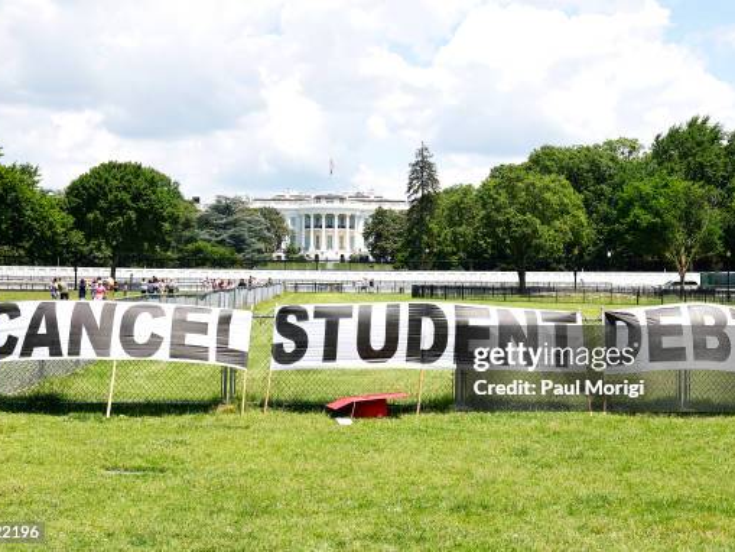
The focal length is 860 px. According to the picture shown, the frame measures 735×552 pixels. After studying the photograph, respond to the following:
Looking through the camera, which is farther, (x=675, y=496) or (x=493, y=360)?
(x=493, y=360)

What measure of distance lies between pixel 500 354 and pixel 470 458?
3.51 metres

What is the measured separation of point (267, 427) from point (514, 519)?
17.7ft

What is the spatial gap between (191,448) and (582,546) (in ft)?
18.5

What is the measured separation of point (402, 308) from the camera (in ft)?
46.3

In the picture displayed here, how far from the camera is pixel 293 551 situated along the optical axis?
720 cm

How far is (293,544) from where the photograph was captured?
7386mm

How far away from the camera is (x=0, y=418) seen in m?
13.2

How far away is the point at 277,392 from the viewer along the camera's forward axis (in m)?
15.3

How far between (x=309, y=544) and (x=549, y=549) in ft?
6.66

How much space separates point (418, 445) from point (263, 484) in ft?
8.99

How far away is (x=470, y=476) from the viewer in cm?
983

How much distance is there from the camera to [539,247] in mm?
70227

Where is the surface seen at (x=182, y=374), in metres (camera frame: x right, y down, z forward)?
(-3.80, 2.04, 17.82)

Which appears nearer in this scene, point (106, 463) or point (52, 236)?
point (106, 463)

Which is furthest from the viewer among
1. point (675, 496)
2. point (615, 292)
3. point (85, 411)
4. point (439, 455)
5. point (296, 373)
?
point (615, 292)

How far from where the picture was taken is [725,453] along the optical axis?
1106cm

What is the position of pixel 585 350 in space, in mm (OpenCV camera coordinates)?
(3528, 1204, 13947)

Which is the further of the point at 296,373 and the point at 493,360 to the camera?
the point at 296,373

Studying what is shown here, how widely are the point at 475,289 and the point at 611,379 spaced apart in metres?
53.5

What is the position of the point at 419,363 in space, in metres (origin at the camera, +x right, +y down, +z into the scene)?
(0.84, 1.41, 13.90)

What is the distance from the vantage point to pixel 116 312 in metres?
14.2

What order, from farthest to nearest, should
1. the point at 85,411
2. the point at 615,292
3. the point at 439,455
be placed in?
1. the point at 615,292
2. the point at 85,411
3. the point at 439,455
